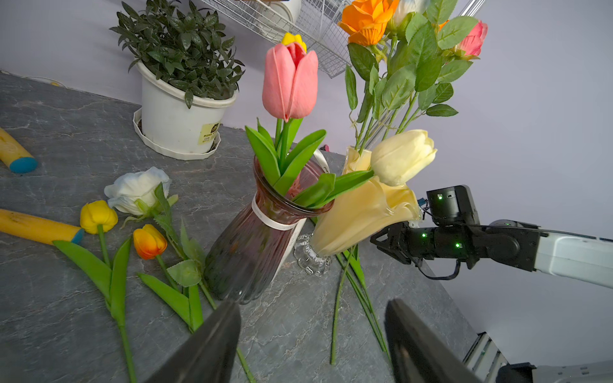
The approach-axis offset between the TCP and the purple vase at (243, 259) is 0.142 metres.
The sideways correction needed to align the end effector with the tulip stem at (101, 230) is 0.268 metres left.
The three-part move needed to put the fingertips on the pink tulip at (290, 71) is 0.012 metres left, 0.089 metres up and 0.092 metres forward.
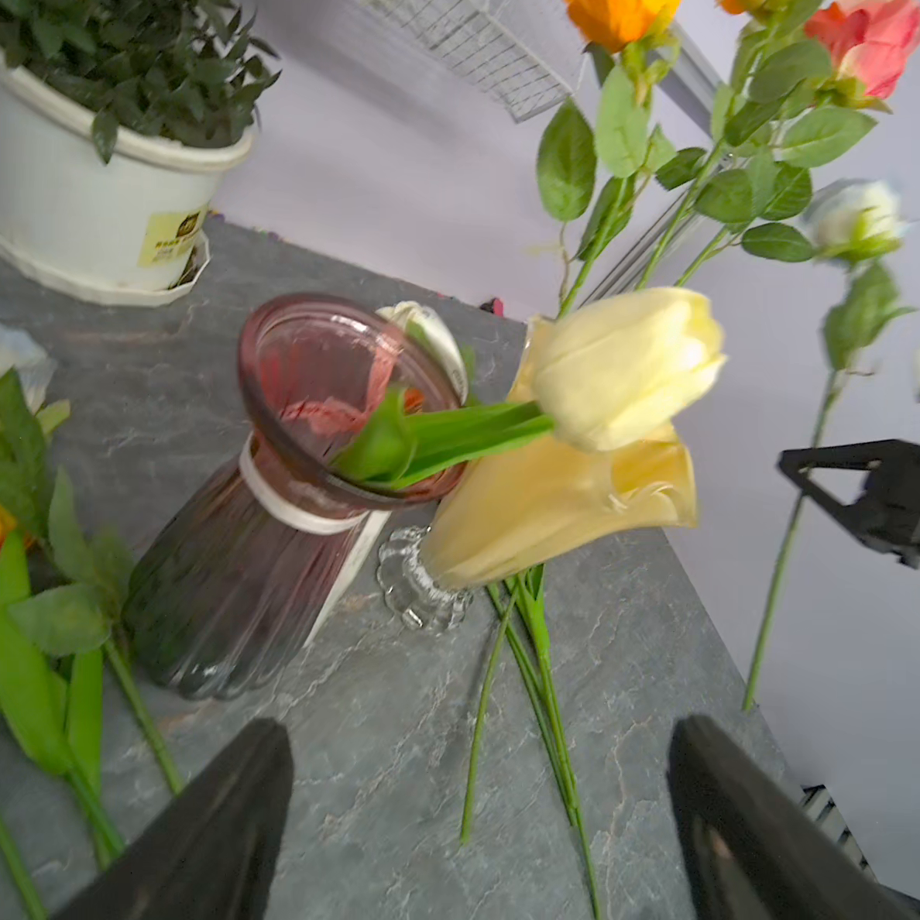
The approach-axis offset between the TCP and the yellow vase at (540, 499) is 0.198 metres.
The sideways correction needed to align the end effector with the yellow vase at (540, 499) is 0.040 metres right.
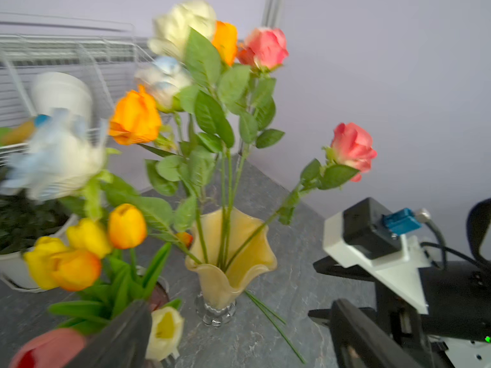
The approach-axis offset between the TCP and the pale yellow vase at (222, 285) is 0.157 metres.
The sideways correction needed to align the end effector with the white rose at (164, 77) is 0.085 metres left.
